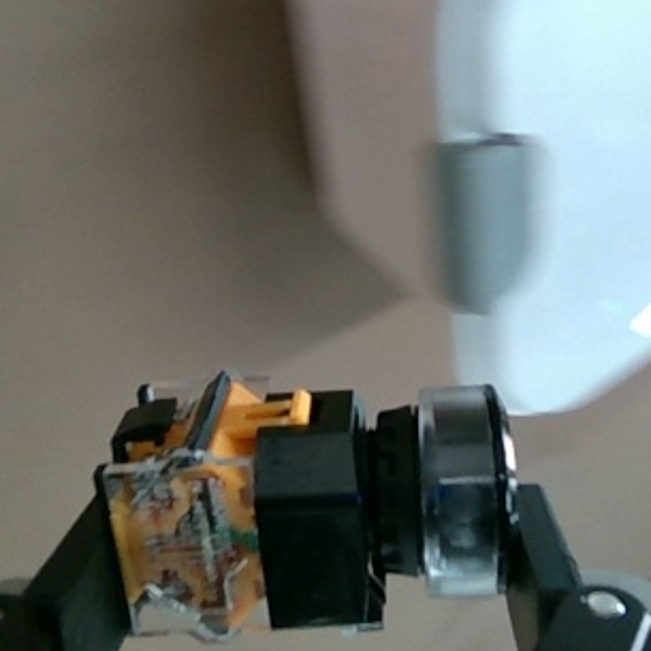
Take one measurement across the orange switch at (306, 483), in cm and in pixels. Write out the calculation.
Actual size ≈ 3.9 cm
Endpoints: (300, 390), (317, 626)
Apparent size = sqrt((317 - 300)^2 + (626 - 390)^2) = 237 px
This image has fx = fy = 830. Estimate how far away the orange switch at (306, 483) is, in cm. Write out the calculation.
Depth = focal length * actual size / apparent size = 830 * 3.9 / 237 = 13.7 cm
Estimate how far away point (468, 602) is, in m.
0.695
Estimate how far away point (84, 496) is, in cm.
41.4
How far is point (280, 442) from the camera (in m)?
0.132
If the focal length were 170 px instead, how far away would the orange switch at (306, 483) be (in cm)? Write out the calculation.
Depth = focal length * actual size / apparent size = 170 * 3.9 / 237 = 2.8 cm
